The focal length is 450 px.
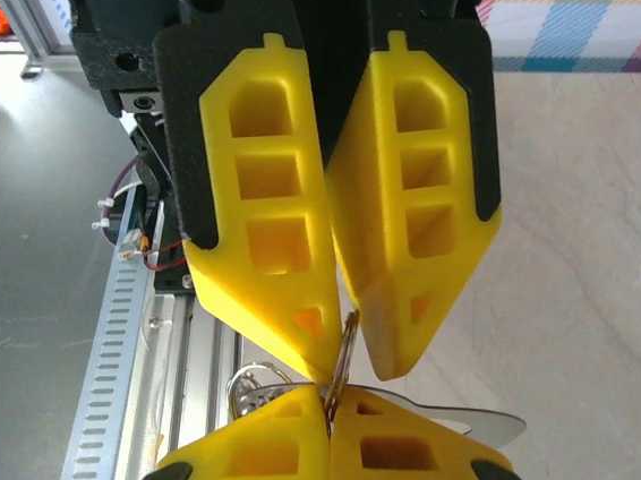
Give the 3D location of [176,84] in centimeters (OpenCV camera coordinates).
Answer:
(-2.4, -2.6, 7.5)

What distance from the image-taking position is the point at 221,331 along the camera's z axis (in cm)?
42.0

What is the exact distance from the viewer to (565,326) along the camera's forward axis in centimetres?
43.6

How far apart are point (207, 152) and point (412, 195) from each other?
3.8 cm

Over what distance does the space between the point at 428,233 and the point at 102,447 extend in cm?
37.6

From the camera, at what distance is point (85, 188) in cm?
50.7

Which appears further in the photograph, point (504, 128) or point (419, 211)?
point (504, 128)

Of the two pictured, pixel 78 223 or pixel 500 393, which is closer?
pixel 500 393

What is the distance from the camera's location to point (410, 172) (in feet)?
0.288

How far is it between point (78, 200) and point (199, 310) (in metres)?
0.202

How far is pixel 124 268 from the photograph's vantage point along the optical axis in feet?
1.478

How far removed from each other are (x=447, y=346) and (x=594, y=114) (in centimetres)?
43.1

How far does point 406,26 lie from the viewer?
0.085 meters

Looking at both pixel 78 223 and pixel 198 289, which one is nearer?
pixel 198 289

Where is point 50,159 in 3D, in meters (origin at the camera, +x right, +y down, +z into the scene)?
(-0.322, -0.097, 0.530)

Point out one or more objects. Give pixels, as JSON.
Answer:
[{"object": "keys", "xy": [463, 425]}]

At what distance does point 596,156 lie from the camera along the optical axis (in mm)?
572

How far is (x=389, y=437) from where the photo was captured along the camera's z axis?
0.071 meters
